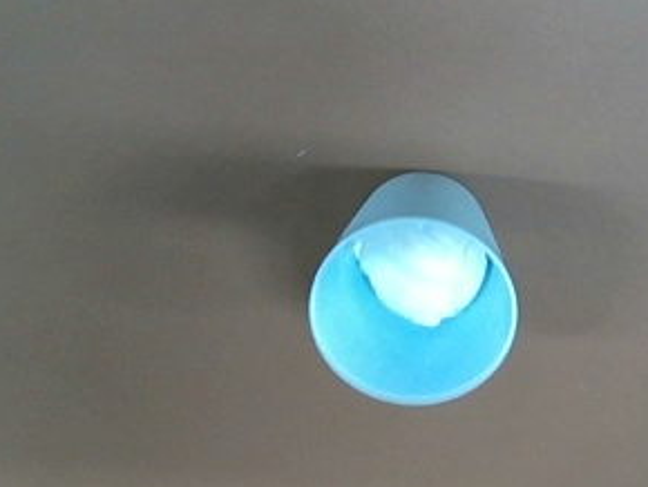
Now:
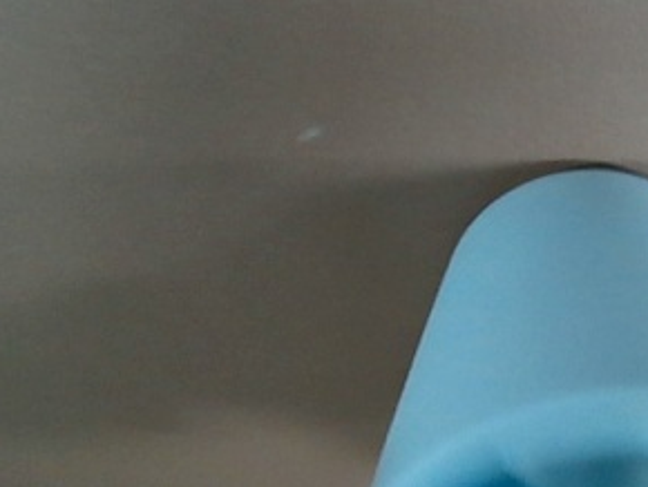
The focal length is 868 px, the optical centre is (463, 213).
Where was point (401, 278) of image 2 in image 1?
[344, 220]
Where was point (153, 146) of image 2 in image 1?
[233, 152]
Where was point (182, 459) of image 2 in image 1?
[226, 316]
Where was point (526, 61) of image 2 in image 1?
[404, 122]
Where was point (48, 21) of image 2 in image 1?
[193, 93]
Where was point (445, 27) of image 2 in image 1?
[369, 105]
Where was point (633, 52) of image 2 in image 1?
[450, 120]
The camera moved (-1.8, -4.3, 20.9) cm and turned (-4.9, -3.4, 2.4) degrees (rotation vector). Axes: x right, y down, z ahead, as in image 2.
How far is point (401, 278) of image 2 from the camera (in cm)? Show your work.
Match in image 1: (344, 220)
Lens distortion: small
With the camera's turn undone = (344, 220) rotated by (4.9, 3.4, -2.4) degrees = (395, 150)
Shift in y = 150 - 278 = -128 px
Pixels from centre = 150 - 213 = -63 px
Depth = (focal length * move down - pixels from centre * move ahead) / shift = (868 * (-4.3) - (-63) * 20.9) / (-128) = (-3732.4 - (-1316.7)) / (-128) = -2415.7 / (-128) = 18.9 cm
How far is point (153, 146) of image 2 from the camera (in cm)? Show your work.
Match in image 1: (233, 152)
Lens distortion: small
With the camera's turn undone = (233, 152) rotated by (4.9, 3.4, -2.4) degrees = (282, 87)
Shift in x = 282 - 153 = 129 px
Pixels from centre = 282 - 463 = -181 px
Depth = (focal length * move right - pixels from centre * move ahead) / shift = (868 * (-1.8) - (-181) * 20.9) / 129 = (-1562.4 - (-3782.9)) / 129 = 2220.5 / 129 = 17.2 cm
